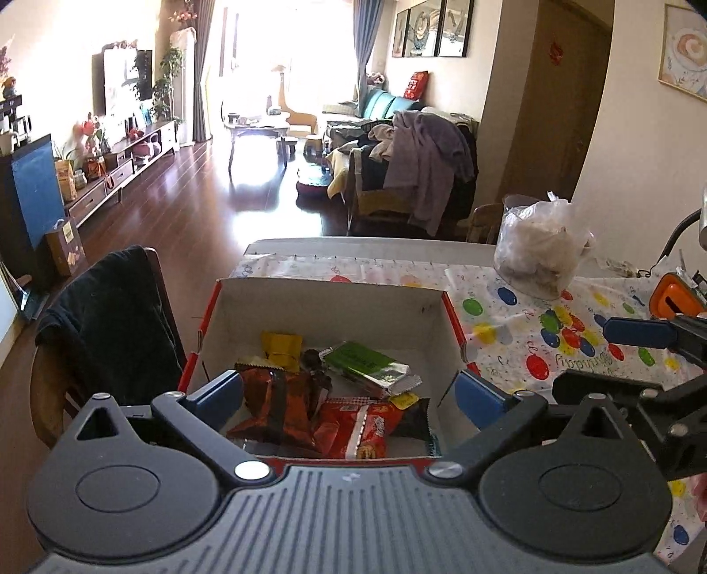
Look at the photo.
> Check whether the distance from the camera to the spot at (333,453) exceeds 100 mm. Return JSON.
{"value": true}
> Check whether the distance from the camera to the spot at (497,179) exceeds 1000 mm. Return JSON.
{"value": true}
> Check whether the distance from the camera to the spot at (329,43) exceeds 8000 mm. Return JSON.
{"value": false}
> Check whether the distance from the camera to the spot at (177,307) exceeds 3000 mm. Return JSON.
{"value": false}
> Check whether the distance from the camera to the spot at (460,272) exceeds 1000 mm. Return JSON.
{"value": false}
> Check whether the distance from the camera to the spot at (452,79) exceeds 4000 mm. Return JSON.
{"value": false}
